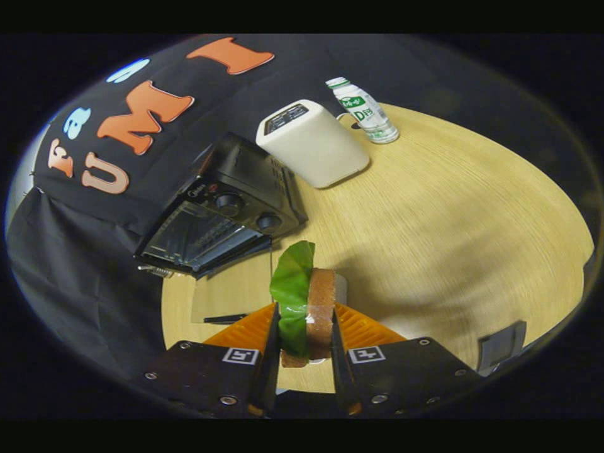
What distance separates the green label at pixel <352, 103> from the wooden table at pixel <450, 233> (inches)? 10.8in.
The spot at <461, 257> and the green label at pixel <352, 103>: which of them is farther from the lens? The green label at pixel <352, 103>.
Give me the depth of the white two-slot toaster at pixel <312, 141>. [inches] 10.7in.
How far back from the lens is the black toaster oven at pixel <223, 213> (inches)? 10.4in.
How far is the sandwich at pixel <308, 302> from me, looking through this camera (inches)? 4.3in.
